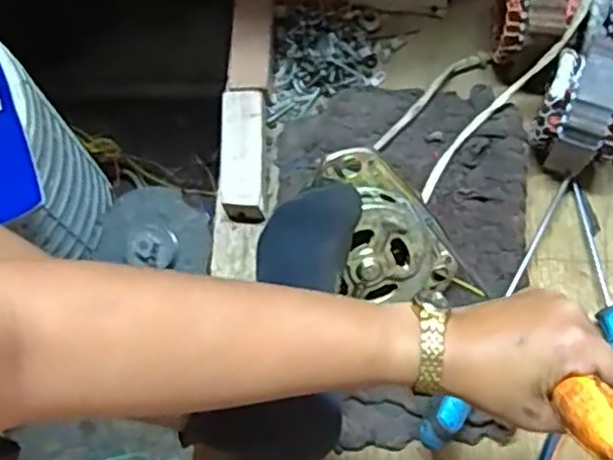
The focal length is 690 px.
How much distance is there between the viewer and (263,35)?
0.726 m

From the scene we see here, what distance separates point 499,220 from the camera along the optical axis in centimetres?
65.5

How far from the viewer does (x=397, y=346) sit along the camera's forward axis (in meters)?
0.368

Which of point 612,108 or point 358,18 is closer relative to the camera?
point 612,108

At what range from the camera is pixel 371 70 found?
2.458ft

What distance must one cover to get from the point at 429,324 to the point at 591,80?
35.7 centimetres

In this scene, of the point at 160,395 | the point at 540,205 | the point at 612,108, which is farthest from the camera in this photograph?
the point at 540,205

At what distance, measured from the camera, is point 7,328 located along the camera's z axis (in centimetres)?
31.3

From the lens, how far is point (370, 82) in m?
0.742

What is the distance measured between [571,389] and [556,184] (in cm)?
38.4

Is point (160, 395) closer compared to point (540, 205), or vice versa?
point (160, 395)

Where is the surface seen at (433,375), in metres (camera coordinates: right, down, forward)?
(0.072, 0.082, 0.377)

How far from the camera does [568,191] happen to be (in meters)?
0.678

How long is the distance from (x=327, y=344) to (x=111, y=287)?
4.33 inches

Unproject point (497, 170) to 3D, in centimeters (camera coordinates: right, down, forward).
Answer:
(19.1, -5.9, 66.8)

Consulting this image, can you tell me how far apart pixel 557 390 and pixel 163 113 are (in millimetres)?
873

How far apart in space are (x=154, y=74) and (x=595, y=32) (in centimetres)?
69.7

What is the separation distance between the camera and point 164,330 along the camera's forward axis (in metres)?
0.340

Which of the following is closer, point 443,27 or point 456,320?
point 456,320

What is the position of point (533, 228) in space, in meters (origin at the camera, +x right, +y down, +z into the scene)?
(0.228, -0.001, 0.665)

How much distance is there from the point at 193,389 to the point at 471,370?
0.494 ft

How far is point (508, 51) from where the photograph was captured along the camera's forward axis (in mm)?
683

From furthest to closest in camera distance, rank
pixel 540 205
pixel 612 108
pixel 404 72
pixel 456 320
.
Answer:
pixel 404 72
pixel 540 205
pixel 612 108
pixel 456 320
